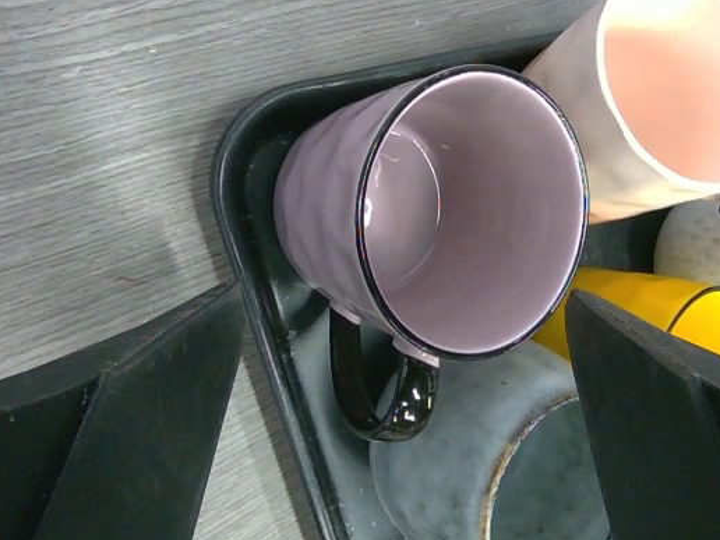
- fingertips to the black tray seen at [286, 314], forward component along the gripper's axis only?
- Approx. 1.4 in
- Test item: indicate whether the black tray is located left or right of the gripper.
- Left
